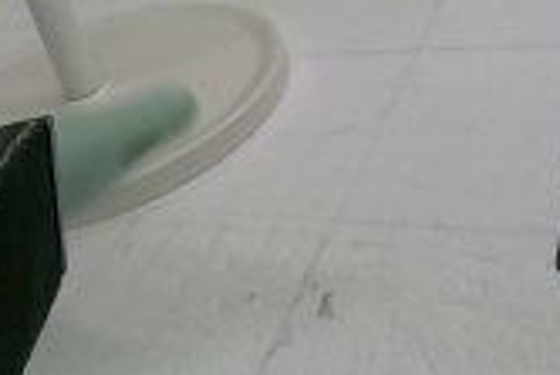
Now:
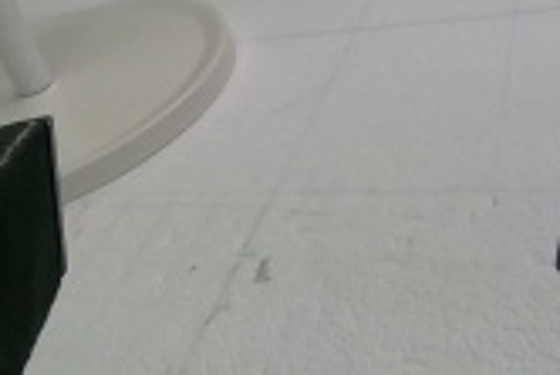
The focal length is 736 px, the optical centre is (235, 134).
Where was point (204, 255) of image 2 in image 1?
[262, 282]
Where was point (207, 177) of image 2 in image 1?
[263, 198]
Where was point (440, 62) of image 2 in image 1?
[508, 92]
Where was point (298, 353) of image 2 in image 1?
out of view
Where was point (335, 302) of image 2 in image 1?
[405, 345]
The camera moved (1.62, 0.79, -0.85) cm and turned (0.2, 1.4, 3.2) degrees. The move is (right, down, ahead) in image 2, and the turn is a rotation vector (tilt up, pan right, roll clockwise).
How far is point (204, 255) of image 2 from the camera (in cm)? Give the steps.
Match in image 1: (262, 282)
Lens distortion: small
With the camera's turn undone = (262, 282) rotated by (-0.2, -1.4, -3.2) degrees = (252, 283)
Disparity in x = 252 - 204 = 48 px
Pixels from centre = 252 - 235 = 17 px
Depth = (focal length · move right - pixels from centre · move ahead) / disparity = (736 · 1.62 - 17 · (-0.85)) / 48 = (1192.32 - (-14.45)) / 48 = 1206.77 / 48 = 25.1 cm
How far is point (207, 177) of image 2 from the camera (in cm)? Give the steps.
Match in image 1: (263, 198)
Lens distortion: small
With the camera's turn undone = (263, 198) rotated by (-0.2, -1.4, -3.2) degrees = (249, 199)
Disparity in x = 249 - 207 = 42 px
Pixels from centre = 249 - 235 = 14 px
Depth = (focal length · move right - pixels from centre · move ahead) / disparity = (736 · 1.62 - 14 · (-0.85)) / 42 = (1192.32 - (-11.9)) / 42 = 1204.22 / 42 = 28.7 cm
